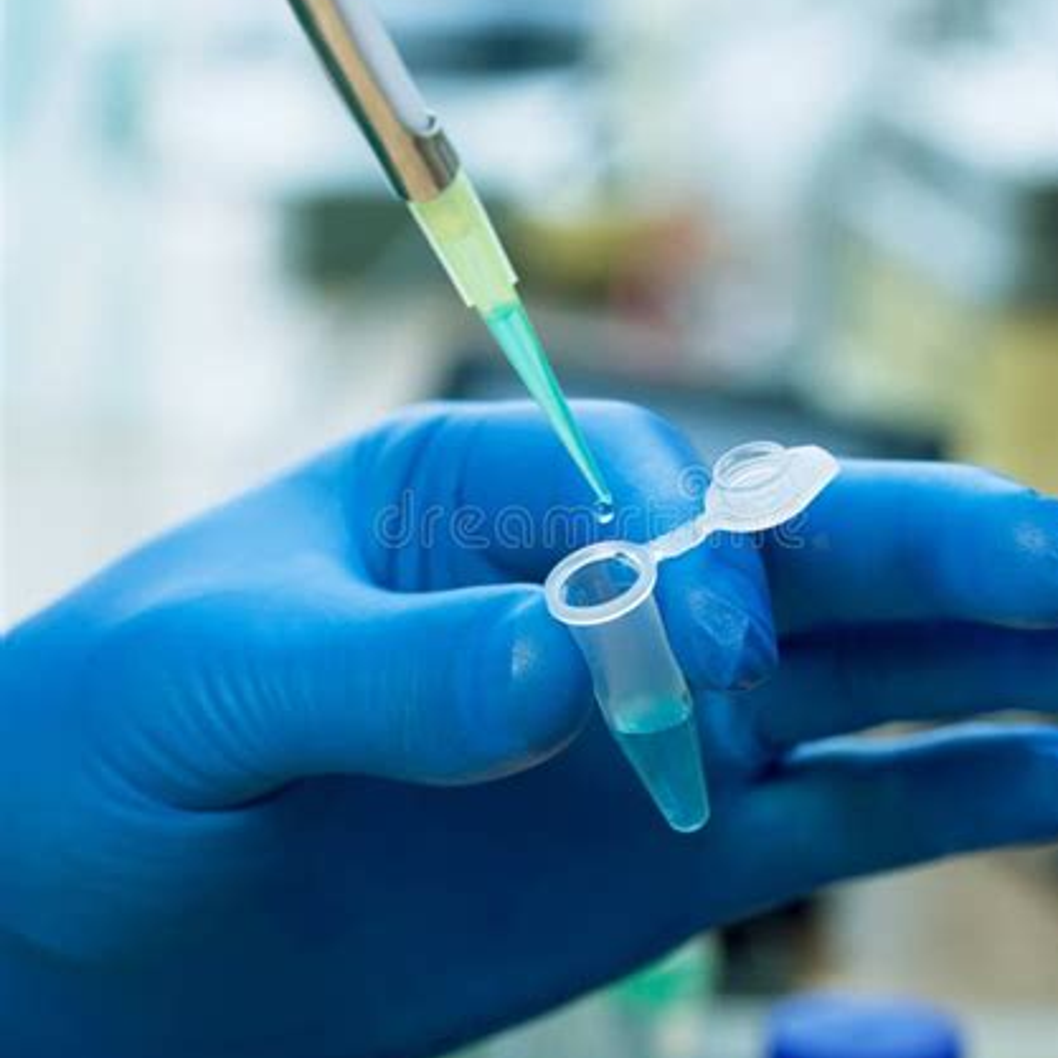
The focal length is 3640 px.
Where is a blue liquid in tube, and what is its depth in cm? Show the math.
Location: (668, 759)
Edges: (645, 704), (693, 830)
Size in pixels = sqrt((693 - 645)^2 + (830 - 704)^2) = 135 px
Real size ≈ 1.8 cm
Distance = focal length * real size / size in pixels = 3640 * 1.8 / 135 = 48.5 cm
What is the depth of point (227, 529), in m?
0.515
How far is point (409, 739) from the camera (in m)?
0.465
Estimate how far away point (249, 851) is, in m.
0.501
